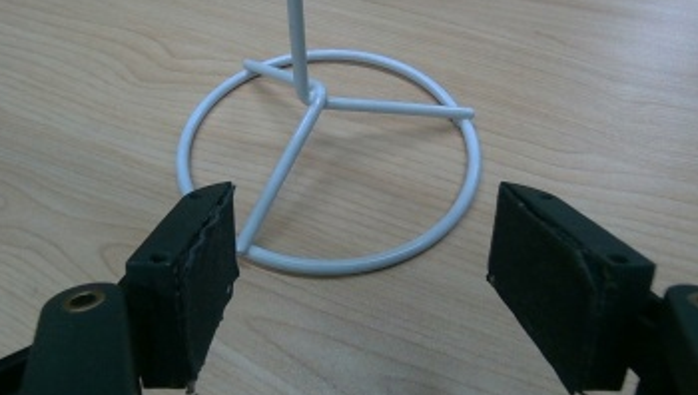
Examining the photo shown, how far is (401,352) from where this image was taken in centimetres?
14.4

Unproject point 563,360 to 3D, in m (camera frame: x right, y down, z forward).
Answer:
(0.038, 0.029, 0.081)

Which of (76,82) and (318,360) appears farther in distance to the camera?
(76,82)

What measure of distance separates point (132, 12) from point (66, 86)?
0.255 feet

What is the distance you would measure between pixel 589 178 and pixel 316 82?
0.406 feet

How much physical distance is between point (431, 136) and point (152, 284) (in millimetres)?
161

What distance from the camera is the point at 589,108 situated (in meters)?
0.219

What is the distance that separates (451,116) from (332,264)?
0.095m

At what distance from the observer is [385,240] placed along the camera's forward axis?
0.556 feet

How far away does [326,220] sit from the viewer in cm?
17.4

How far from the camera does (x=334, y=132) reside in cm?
20.5

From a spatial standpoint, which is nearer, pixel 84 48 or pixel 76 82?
pixel 76 82

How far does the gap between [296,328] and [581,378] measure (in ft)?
0.304

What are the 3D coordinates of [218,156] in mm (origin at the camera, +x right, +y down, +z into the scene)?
(-60, -19, 195)

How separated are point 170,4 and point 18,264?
0.194m

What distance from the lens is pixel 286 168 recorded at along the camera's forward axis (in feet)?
0.547

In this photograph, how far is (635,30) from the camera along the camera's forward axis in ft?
0.863

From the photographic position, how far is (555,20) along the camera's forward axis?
0.269m

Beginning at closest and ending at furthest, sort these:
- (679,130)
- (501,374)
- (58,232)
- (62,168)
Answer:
(501,374), (58,232), (62,168), (679,130)

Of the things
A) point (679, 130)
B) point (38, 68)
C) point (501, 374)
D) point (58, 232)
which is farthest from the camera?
point (38, 68)

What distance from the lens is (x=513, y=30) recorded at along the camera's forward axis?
261 millimetres

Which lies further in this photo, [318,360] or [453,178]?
[453,178]

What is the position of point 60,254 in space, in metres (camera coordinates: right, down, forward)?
(-0.112, 0.022, 0.162)
